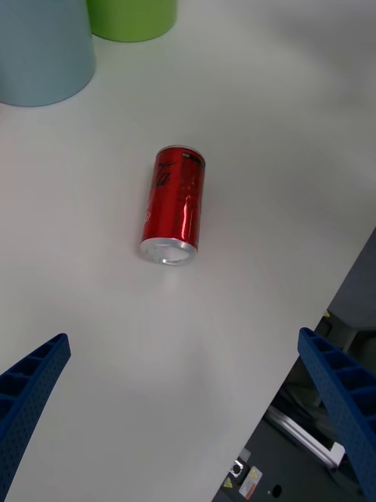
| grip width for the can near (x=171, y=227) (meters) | 0.047 |
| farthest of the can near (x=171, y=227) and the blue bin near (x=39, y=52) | blue bin |
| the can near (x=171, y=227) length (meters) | 0.112 |
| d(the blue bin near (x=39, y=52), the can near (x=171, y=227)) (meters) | 0.227 |
